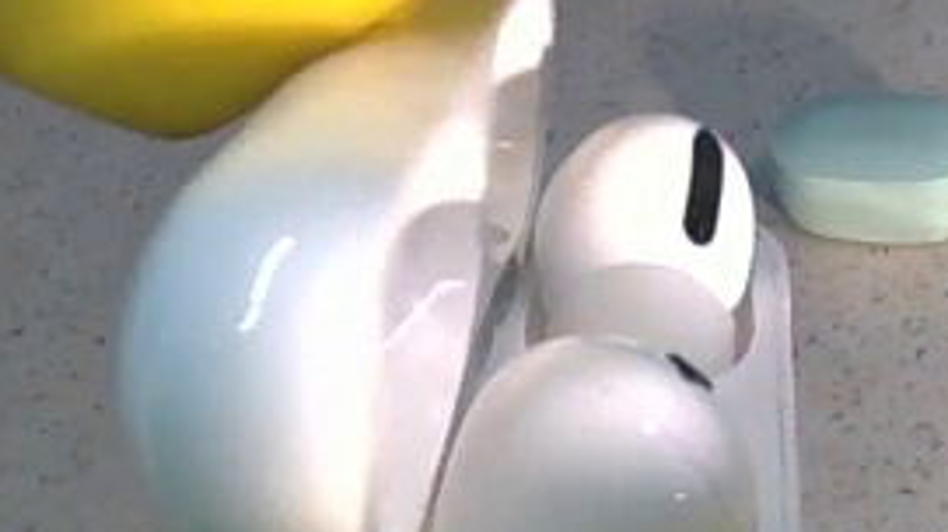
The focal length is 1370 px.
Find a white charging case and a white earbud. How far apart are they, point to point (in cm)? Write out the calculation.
White charging case: at (327, 295), depth ≈ 5.6 cm
White earbud: at (645, 218), depth ≈ 8.6 cm
Offset across the image ≈ 1.5 cm
Depth offset = 8.6 - 5.6 = 3.0 cm
Straight-line distance = √(offset across the image² + depth offset²) = √(1.5² + 3.0²) = 3.4 cm
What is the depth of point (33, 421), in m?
0.376
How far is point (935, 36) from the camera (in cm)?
43.6
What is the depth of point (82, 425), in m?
0.371
